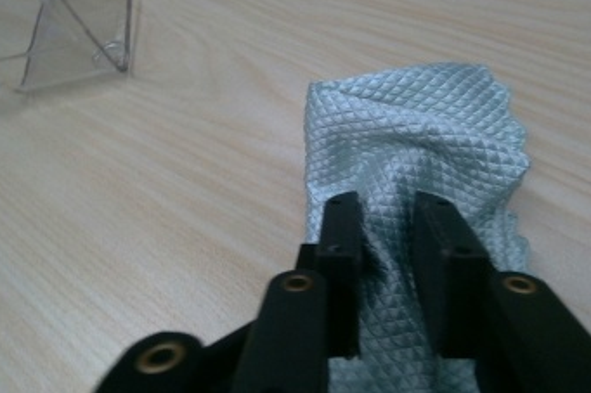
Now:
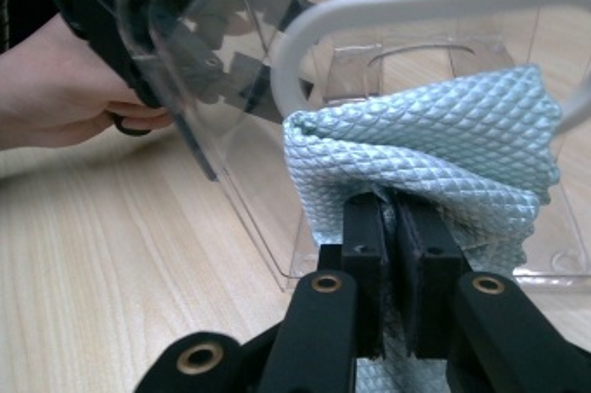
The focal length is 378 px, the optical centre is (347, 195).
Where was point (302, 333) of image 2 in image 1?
on the gripper
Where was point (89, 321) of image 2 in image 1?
out of view
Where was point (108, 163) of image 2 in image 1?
out of view
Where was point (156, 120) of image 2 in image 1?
out of view
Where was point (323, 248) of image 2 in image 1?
on the gripper
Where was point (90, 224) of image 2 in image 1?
out of view
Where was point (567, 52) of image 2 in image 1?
out of view
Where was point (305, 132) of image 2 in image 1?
moved
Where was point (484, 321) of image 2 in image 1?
on the gripper
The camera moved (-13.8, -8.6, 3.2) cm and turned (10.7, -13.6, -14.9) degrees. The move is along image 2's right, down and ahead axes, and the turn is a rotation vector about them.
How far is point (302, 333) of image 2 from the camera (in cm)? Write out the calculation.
In image 1: it moves with the camera, so can't triangulate
Depth by eye ~ 5.7 cm
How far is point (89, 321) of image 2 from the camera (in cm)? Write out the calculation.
In image 1: out of view, so can't triangulate
Depth by eye ~ 18.8 cm
